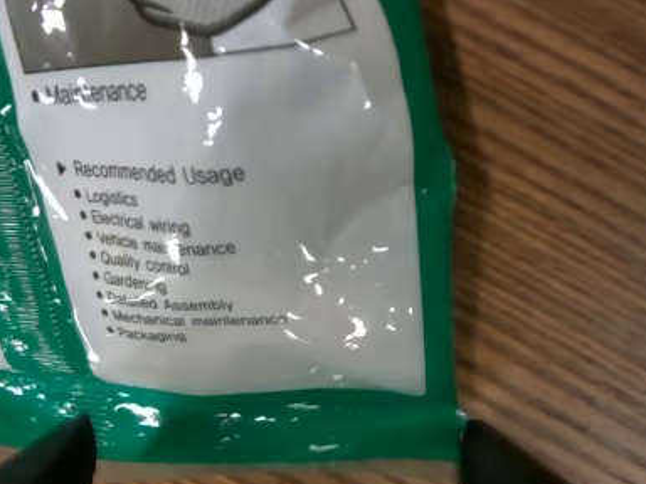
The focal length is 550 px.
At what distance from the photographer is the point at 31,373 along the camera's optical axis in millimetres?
110

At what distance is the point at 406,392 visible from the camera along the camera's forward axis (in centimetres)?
9.8

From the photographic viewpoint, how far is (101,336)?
9.8 centimetres

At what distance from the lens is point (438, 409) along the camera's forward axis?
10.2cm

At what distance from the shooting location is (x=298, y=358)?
0.310 ft

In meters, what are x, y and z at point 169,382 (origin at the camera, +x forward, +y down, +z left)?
(0.101, 0.027, 0.029)

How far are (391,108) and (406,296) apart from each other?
1.18 inches

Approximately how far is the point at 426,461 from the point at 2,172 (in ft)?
0.32

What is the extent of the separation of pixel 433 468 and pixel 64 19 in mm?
105

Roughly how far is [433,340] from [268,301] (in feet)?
0.09

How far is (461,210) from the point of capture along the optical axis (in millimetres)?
88

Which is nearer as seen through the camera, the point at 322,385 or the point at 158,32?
the point at 158,32

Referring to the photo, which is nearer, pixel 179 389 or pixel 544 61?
pixel 544 61

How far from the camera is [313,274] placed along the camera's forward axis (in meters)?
0.09

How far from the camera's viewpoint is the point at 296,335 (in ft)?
0.30

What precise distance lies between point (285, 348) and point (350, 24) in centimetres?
5.2

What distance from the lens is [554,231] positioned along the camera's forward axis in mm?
87

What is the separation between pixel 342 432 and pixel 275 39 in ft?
0.24

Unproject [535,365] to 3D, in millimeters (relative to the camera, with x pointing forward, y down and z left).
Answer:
(97, 21, -37)

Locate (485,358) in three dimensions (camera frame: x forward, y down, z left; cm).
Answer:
(9.9, 2.1, -2.8)
